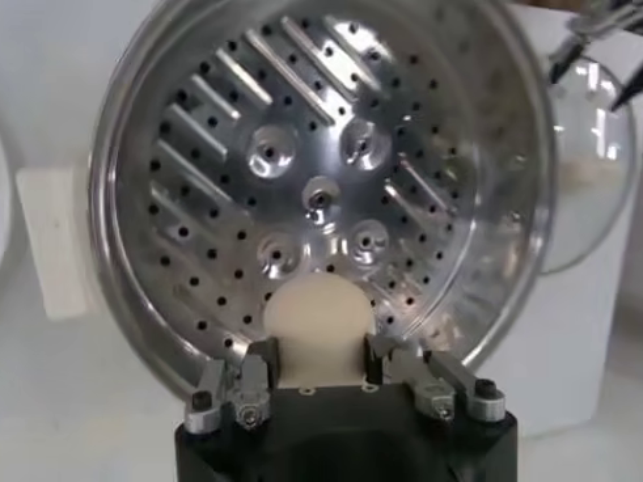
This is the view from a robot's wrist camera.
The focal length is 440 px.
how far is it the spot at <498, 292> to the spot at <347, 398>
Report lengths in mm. My estimate is 207 millimetres.
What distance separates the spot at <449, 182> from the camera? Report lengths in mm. Around 354 millimetres.
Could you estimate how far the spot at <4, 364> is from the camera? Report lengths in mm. Depth: 381 millimetres.
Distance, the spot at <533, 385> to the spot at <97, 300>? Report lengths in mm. approx 608 millimetres
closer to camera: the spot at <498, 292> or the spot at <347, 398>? That would be the spot at <347, 398>.
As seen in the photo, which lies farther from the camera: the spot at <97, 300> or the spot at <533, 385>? The spot at <533, 385> sits farther back.
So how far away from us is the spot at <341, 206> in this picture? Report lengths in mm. About 325 millimetres from the camera.
